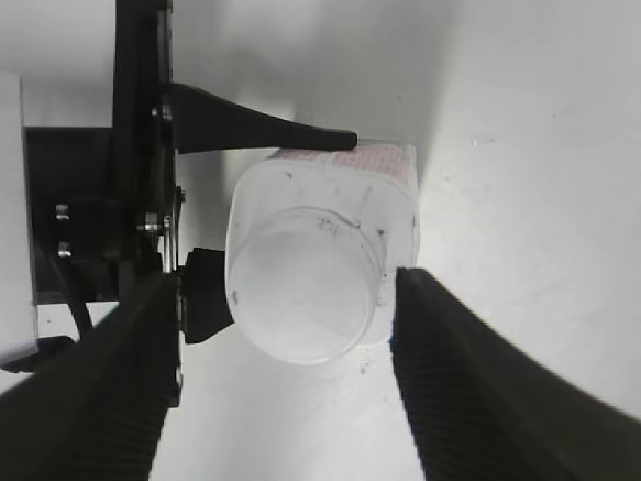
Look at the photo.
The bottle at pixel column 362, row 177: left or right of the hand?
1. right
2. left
1. right

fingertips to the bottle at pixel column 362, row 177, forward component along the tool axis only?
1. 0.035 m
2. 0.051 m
2. 0.051 m

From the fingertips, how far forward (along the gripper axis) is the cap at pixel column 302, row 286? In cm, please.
1.9 cm.

